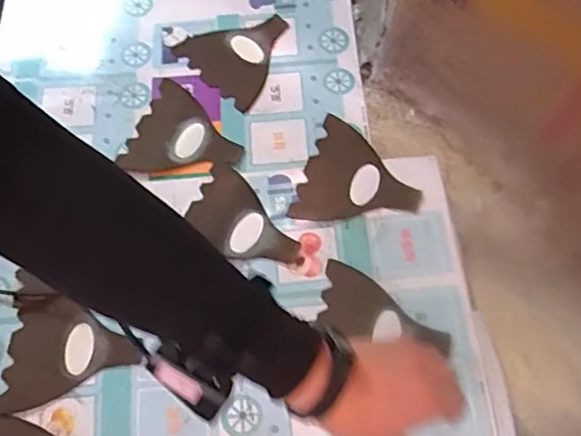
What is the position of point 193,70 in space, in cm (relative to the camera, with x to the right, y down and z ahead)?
(-12.2, -18.5, 71.4)

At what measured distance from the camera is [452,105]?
63.5 cm

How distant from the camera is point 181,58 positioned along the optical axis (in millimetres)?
724

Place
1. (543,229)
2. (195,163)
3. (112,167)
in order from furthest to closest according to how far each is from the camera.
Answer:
(195,163)
(543,229)
(112,167)

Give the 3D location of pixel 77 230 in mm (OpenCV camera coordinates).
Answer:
(-135, 8, 359)

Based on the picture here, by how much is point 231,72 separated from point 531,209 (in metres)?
0.39

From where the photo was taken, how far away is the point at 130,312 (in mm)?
379

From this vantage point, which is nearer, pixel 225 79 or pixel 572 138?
pixel 572 138

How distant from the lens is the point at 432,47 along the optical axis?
60.3cm

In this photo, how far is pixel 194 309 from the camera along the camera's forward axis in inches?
14.73

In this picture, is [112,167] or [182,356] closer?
[112,167]

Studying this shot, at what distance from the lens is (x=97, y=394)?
0.56 m

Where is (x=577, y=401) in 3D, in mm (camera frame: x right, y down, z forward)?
(280, 180, 556)

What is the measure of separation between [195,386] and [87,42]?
0.52 m

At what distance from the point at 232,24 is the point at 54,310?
1.369ft

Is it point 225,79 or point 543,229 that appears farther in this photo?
point 225,79

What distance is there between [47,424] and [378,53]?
1.763 feet

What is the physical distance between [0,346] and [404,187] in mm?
454

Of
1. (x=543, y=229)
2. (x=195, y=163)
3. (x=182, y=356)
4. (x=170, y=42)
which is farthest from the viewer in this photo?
(x=170, y=42)

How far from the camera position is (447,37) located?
57.8 cm

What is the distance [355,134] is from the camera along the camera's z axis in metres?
0.66

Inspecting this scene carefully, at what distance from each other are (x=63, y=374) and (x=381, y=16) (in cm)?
53.9

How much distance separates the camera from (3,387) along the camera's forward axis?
0.56 metres
